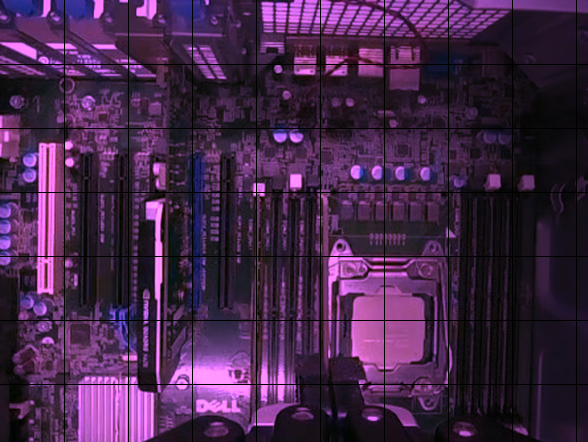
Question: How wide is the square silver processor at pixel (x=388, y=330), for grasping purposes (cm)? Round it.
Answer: ~4 cm

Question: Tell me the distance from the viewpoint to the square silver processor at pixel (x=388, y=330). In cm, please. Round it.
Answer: ~31 cm

